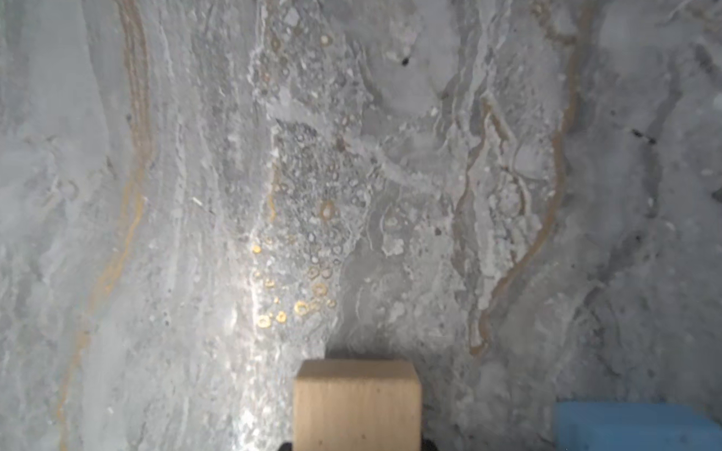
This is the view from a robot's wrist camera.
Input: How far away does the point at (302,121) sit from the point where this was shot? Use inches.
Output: 4.1 in
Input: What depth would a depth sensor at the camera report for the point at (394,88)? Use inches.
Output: 4.0 in
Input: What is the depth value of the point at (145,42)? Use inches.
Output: 4.4 in
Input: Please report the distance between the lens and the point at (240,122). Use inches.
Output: 4.2 in
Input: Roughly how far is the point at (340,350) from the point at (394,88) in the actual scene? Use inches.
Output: 2.6 in
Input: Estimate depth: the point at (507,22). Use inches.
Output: 3.9 in
